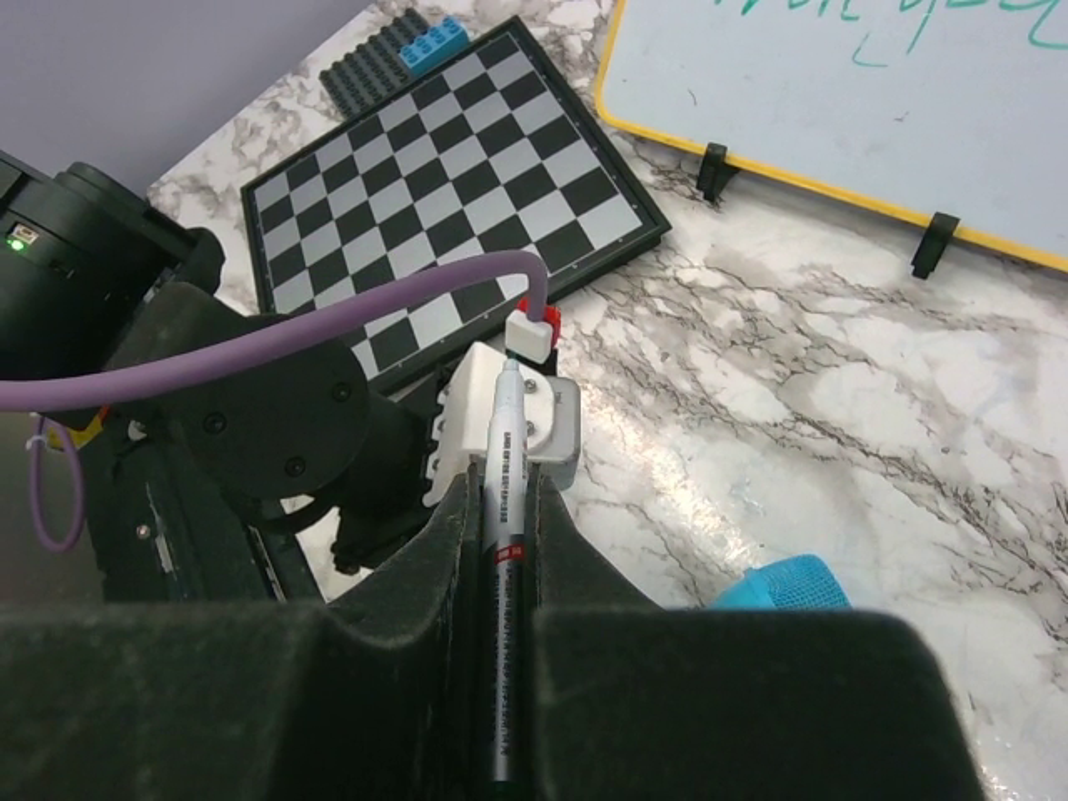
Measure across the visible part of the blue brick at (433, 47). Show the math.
Physical size ≈ 6.2 cm
Edge pixels: (408, 65), (461, 28)
Size in pixels = √((461 - 408)² + (65 - 28)²) = 65 px
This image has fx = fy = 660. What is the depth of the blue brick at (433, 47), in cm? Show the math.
Distance from the camera = focal length · physical size / size in pixels = 660 · 6.2 / 65 = 63.0 cm
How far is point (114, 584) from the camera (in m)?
0.502
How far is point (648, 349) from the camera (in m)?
0.429
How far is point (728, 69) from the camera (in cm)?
42.1
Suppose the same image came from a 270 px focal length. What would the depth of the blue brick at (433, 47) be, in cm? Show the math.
Distance from the camera = focal length · physical size / size in pixels = 270 · 6.2 / 65 = 25.8 cm
